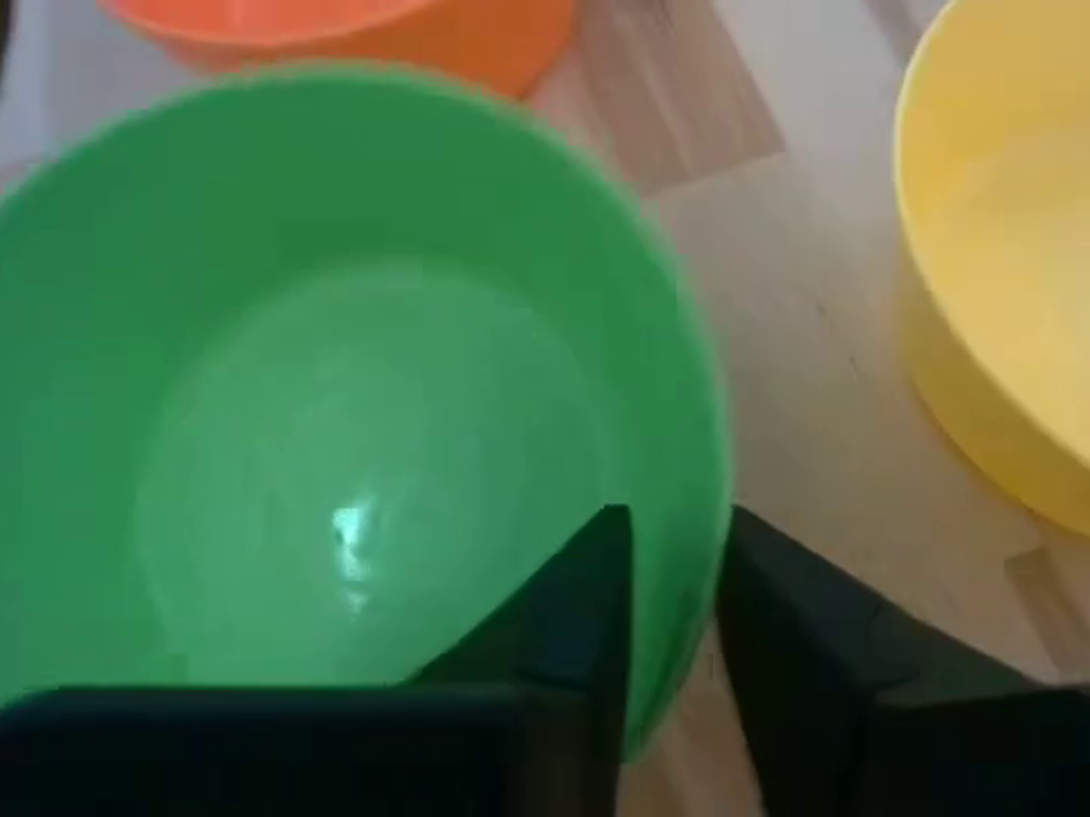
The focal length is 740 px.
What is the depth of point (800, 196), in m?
0.17
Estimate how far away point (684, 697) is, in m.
0.13
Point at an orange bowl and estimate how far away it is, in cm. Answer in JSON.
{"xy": [491, 41], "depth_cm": 15.7}
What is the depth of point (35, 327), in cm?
11.5
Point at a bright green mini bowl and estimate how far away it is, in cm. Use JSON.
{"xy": [298, 364], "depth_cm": 13.6}
